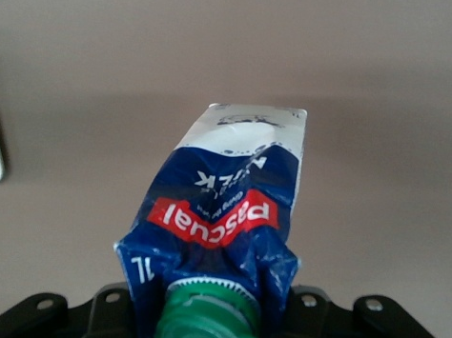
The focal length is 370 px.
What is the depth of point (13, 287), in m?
0.593
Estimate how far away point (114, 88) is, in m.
0.478
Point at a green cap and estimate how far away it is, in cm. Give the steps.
Location: (210, 324)
Opposite edges: (158, 322), (257, 322)
Apparent size = 257 - 158 = 99 px
True size: about 2.8 cm
Distance = focal length * true size / apparent size = 370 * 2.8 / 99 = 10.5 cm
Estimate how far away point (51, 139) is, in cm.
50.3
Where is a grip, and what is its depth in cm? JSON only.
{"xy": [326, 328], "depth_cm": 10.4}
